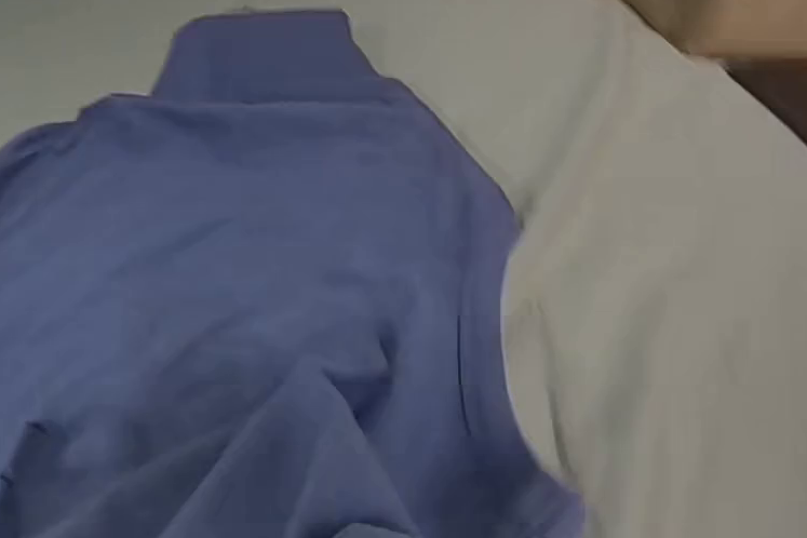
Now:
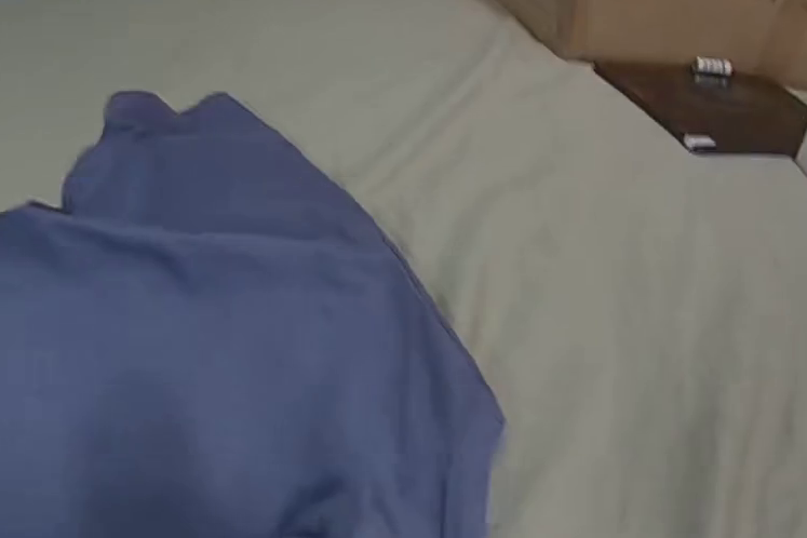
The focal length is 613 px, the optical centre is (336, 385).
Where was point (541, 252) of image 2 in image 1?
[729, 388]
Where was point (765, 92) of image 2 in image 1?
out of view
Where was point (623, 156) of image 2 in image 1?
[794, 213]
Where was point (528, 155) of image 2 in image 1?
[690, 221]
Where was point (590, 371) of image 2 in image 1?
out of view
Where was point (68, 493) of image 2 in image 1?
out of view
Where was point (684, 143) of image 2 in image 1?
out of view
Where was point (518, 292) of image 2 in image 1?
[708, 458]
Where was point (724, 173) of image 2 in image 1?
out of view
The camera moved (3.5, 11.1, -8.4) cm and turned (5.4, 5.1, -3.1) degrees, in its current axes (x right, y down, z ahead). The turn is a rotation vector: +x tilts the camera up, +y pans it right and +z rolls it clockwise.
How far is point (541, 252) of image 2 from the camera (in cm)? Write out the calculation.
Same point in image 1: (729, 388)
Lens distortion: too large to triangulate
Depth ≈ 33.8 cm
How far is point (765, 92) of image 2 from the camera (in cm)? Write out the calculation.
Same point in image 1: out of view, so can't triangulate
Depth ≈ 49.6 cm
